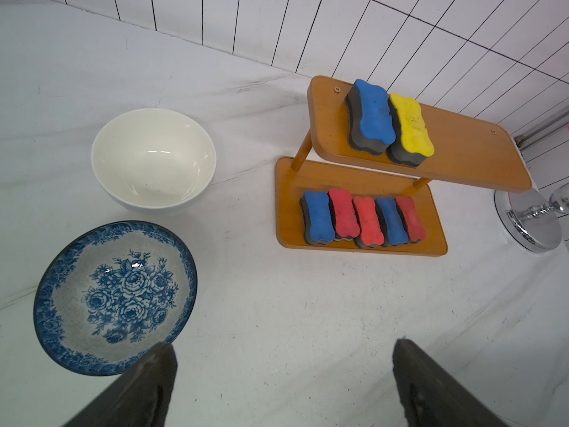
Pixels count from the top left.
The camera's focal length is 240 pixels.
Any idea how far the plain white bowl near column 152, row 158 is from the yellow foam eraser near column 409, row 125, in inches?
11.6 inches
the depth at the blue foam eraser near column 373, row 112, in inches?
8.8 inches
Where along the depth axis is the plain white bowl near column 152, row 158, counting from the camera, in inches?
11.8 inches
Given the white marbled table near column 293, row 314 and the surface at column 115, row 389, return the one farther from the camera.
The white marbled table near column 293, row 314
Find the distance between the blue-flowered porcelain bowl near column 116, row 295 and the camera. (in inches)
9.1 inches
